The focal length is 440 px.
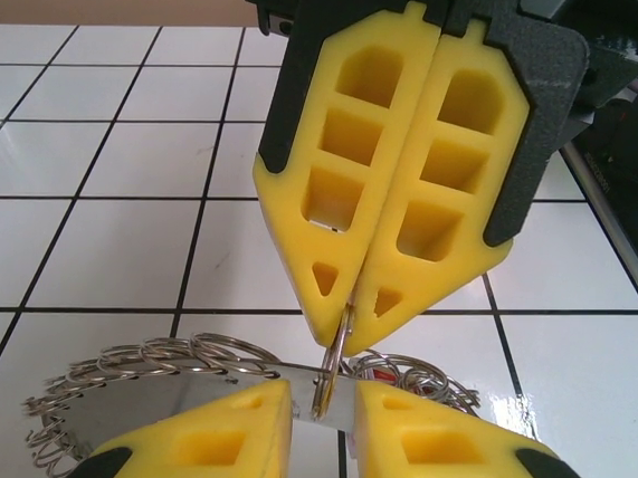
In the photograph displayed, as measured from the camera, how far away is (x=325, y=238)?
85 mm

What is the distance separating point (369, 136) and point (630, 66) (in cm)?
7.1

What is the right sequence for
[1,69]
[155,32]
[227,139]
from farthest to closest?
1. [155,32]
2. [1,69]
3. [227,139]

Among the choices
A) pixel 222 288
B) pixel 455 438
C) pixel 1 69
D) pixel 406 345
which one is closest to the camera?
pixel 455 438

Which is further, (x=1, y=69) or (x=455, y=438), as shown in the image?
(x=1, y=69)

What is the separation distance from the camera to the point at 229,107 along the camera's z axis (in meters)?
0.420

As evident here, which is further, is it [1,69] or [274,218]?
[1,69]

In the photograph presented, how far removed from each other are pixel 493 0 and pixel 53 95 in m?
0.467

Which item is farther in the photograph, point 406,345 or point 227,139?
point 227,139

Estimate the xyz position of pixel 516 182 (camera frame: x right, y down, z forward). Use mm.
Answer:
(37, -10, 82)

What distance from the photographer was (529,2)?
0.079m

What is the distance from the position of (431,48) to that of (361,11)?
15 millimetres

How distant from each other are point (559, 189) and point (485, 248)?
316 millimetres

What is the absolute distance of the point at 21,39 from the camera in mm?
503

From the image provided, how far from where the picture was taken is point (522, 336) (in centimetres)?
26.8

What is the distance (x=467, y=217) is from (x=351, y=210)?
0.078 ft

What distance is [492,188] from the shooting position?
83 mm

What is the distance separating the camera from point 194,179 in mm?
355

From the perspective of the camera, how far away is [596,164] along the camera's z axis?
0.363m

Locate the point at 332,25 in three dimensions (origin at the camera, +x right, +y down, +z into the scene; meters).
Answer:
(0.002, -0.040, 0.082)

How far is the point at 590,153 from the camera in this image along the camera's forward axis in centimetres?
37.1

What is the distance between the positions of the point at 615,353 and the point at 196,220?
0.287 m

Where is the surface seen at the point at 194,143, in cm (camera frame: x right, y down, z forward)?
(-10.8, -8.3, 38.4)
